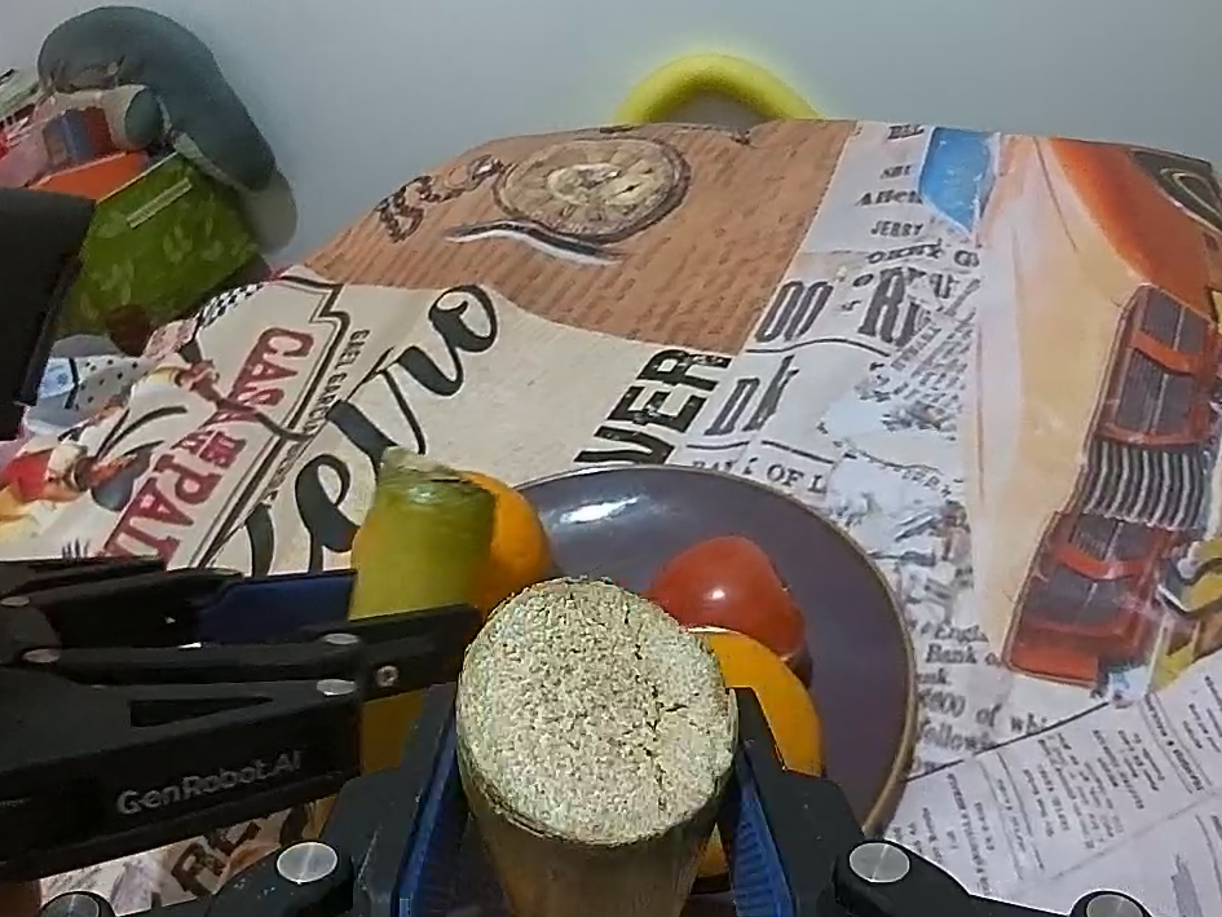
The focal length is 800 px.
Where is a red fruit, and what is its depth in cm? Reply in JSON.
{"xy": [724, 580], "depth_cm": 22.3}
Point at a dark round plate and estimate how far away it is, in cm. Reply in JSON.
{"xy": [617, 521], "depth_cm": 29.9}
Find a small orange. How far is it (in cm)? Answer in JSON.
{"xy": [753, 662], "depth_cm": 18.8}
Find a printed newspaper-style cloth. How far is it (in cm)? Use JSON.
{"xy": [1191, 686], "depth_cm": 20.0}
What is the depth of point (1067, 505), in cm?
26.6
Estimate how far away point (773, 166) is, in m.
0.504
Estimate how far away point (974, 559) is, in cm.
25.9
